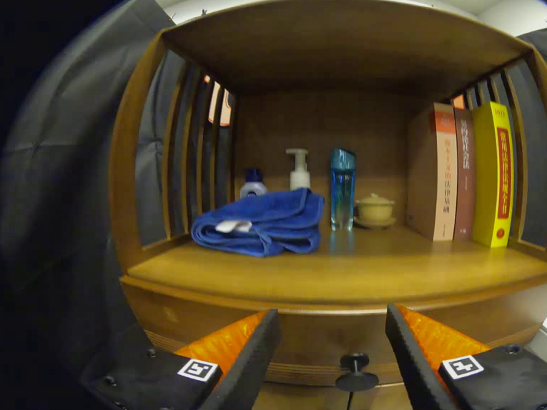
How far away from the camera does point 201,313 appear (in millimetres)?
196

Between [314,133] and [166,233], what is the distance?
0.410 meters

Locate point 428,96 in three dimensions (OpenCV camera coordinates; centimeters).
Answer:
(37.6, -34.2, 44.7)

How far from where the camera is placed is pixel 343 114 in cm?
51.6

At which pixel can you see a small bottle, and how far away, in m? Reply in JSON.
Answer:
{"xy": [253, 183], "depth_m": 0.538}

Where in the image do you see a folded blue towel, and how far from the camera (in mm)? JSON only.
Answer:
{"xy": [263, 225], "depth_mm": 319}

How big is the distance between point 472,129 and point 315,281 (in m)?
0.406

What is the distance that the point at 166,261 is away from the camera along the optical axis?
29.6 cm

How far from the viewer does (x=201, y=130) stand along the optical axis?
427 mm

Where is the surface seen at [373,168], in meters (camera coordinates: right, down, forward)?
(0.231, -0.103, 0.509)

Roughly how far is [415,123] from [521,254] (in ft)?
1.255

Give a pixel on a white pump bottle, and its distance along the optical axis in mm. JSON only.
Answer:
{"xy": [299, 168], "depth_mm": 519}

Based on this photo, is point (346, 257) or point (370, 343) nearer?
point (370, 343)

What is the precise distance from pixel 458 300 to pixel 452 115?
0.366m

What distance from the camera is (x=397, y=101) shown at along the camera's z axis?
479mm

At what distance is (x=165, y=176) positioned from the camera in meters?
0.342

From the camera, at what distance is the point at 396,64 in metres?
0.336

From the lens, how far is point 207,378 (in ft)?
0.199

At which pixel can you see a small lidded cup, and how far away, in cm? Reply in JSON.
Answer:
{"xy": [375, 209], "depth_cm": 43.4}

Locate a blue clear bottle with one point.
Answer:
(342, 188)

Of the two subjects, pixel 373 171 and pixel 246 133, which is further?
pixel 246 133

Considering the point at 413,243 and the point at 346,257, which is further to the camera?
the point at 413,243
